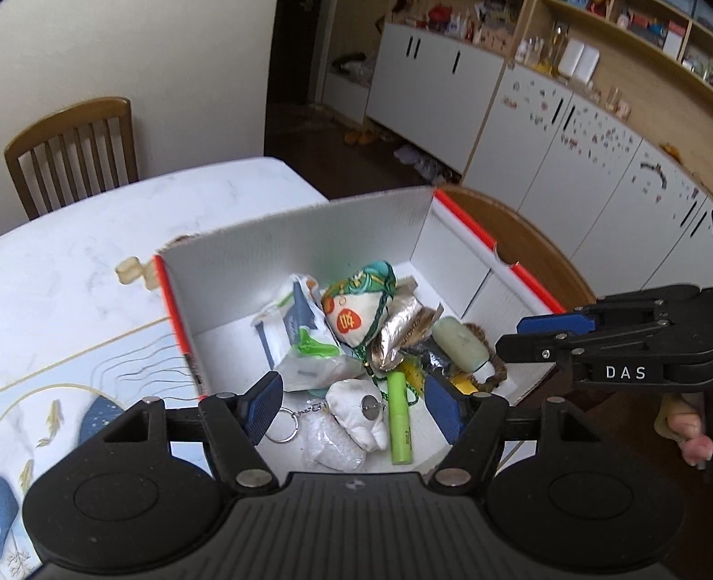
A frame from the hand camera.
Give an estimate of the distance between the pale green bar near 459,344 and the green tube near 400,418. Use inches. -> 3.1
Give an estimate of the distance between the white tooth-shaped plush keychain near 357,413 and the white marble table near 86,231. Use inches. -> 17.1
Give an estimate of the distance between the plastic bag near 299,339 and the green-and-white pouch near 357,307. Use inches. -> 2.1
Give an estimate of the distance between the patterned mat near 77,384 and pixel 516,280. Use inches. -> 16.8
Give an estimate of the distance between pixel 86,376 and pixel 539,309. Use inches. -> 16.9
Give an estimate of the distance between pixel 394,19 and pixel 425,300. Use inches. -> 95.4
